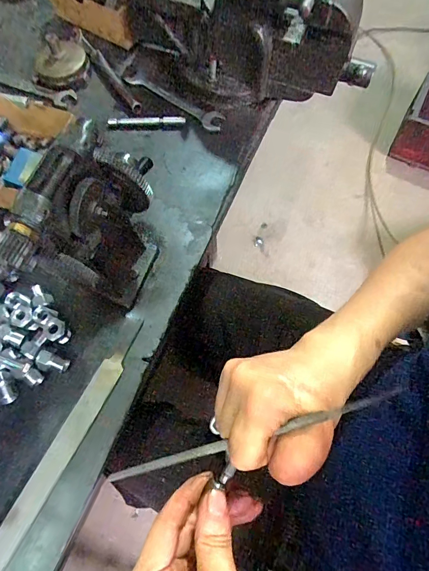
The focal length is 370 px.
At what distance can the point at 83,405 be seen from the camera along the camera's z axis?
1.211 ft

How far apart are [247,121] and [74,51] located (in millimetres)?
279

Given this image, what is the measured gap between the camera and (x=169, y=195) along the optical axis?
47.5 cm

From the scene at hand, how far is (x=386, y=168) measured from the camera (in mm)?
1231

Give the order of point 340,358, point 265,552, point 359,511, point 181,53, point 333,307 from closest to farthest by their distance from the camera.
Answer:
point 340,358 < point 359,511 < point 265,552 < point 181,53 < point 333,307

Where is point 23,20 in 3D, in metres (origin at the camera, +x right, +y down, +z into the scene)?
(-0.319, -0.445, 0.619)

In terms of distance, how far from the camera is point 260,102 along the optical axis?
544 mm

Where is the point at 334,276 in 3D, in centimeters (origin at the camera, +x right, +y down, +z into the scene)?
(36.0, -2.8, 110.9)

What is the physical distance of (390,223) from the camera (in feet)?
4.03

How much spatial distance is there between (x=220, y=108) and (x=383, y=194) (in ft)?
2.89

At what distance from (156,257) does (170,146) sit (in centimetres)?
17.2

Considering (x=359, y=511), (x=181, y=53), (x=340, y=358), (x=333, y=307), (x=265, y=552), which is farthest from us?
(x=333, y=307)

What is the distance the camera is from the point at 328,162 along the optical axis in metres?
1.16

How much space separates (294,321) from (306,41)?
1.242 ft

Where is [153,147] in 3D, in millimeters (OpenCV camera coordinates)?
(-83, -189, 506)

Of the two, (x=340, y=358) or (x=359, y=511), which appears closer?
(x=340, y=358)

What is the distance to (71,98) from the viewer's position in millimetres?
536

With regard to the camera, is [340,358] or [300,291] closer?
[340,358]

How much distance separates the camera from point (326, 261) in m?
1.12

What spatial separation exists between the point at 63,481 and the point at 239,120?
504mm

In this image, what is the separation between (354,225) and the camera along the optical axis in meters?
1.16

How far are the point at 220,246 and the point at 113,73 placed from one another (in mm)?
594

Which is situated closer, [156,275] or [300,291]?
[156,275]
